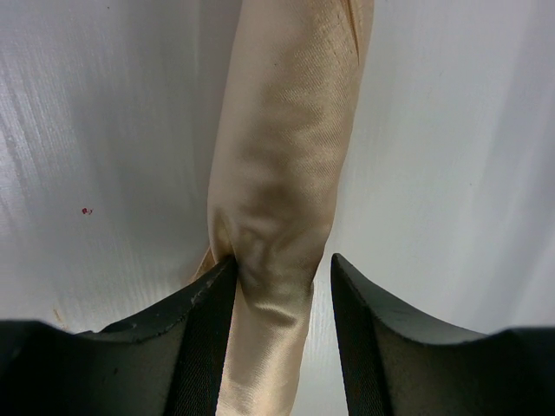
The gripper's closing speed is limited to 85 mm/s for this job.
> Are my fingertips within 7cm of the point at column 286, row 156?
Yep
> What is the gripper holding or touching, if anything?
Its fingers are on either side of the folded beige cloth and seem to be touching or about to grip it.
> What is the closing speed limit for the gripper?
The closing speed limit is 85 mm/s.
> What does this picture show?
A strip of folded beige cloth lies across a pale surface, with two black gripper fingers on either side of its lower part.
